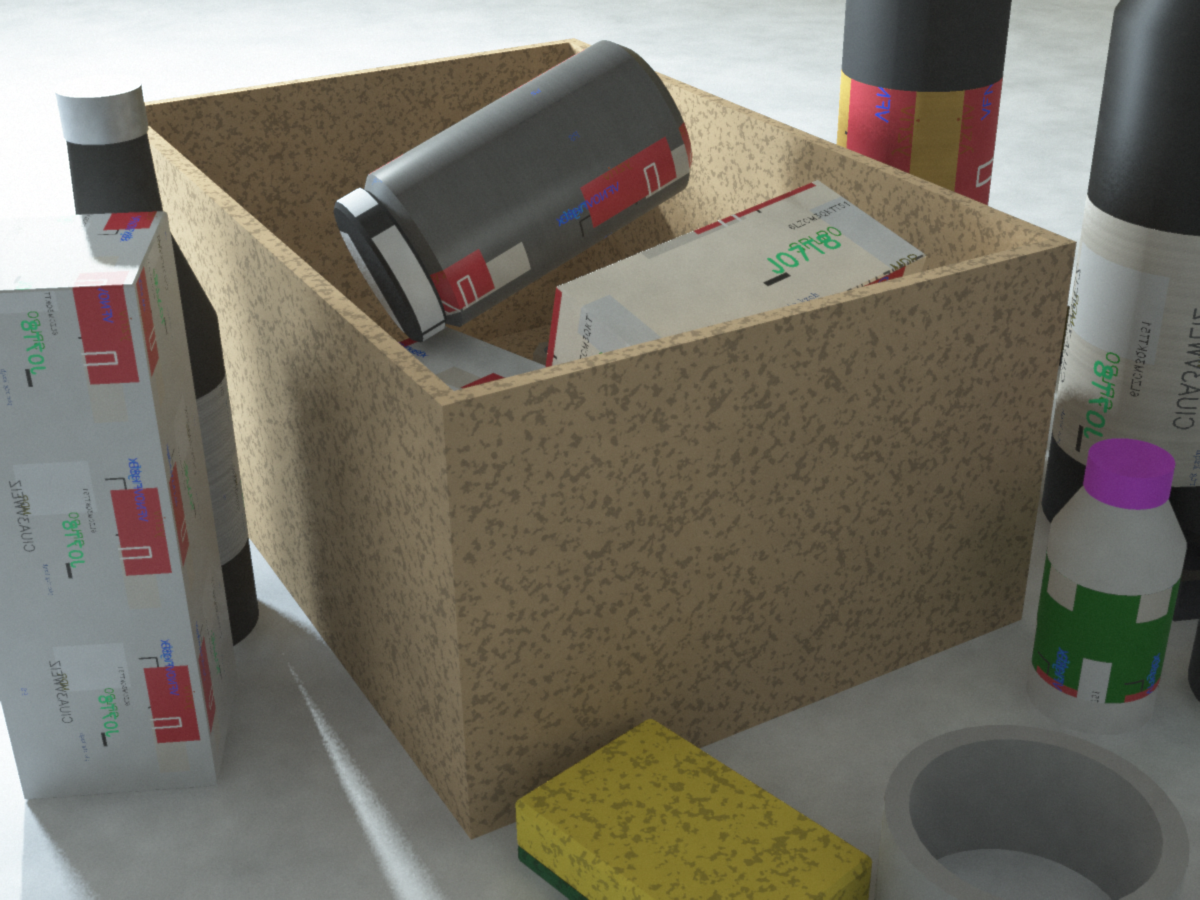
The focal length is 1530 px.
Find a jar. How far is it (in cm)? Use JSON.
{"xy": [516, 189], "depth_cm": 63.2}
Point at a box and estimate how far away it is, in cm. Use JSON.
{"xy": [105, 517], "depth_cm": 50.3}
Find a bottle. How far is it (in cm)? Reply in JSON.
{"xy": [1108, 593], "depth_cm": 55.2}
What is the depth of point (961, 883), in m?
0.447
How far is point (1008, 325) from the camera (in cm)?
56.8
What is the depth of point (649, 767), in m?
0.527
